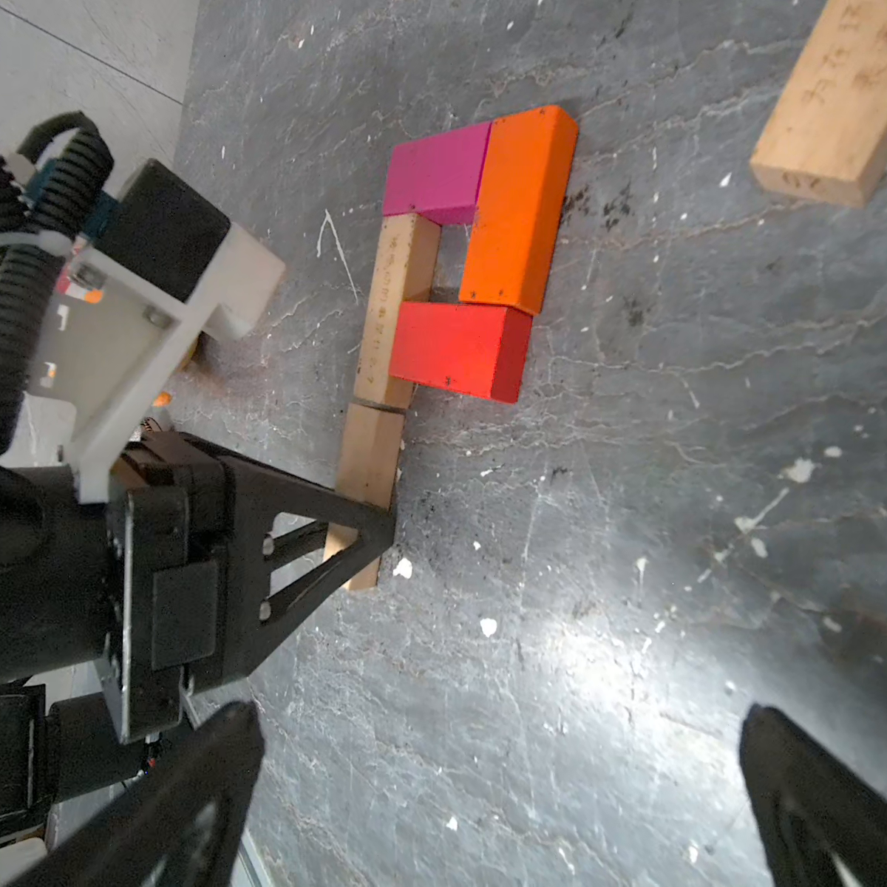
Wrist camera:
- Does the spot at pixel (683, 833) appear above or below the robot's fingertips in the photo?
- below
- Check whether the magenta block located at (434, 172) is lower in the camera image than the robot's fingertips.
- no
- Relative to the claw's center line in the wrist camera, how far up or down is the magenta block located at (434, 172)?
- up by 9.0 cm
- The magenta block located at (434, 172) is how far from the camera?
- 20.0 cm
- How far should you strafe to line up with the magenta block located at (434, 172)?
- left by 3.1 cm
